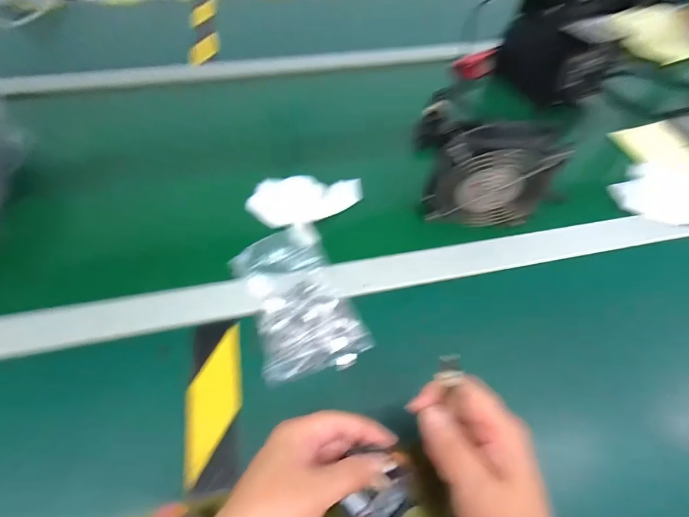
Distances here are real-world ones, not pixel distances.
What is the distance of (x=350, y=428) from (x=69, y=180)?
0.595 meters

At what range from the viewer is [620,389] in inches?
19.31

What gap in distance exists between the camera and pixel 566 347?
55.1cm

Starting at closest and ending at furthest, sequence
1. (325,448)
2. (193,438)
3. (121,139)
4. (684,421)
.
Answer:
1. (325,448)
2. (193,438)
3. (684,421)
4. (121,139)

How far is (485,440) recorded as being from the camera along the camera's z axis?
23.0 cm

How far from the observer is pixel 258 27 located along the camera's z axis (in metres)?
0.825

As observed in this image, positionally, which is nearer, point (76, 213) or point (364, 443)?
point (364, 443)

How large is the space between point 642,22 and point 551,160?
0.632 m

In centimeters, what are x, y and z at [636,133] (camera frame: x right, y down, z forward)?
(45.1, -19.3, 56.7)

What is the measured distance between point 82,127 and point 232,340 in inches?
19.00

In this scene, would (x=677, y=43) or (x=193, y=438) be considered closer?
(x=193, y=438)

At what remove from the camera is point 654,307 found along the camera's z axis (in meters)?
0.472

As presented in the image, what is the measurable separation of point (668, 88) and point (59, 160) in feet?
3.650

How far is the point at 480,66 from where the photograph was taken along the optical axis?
26.26 inches

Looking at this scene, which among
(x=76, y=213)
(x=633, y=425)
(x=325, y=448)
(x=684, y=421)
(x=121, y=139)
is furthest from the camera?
(x=121, y=139)

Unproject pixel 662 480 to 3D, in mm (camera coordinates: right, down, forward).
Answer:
(378, 263, 435)

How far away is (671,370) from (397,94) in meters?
0.795

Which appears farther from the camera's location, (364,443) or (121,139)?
(121,139)

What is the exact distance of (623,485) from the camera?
46.5 cm

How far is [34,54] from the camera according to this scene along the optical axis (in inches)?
27.46

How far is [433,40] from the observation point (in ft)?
3.174

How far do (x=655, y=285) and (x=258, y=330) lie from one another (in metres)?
0.502

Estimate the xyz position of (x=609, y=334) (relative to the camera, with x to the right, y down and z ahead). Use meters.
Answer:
(0.369, 0.106, 0.511)
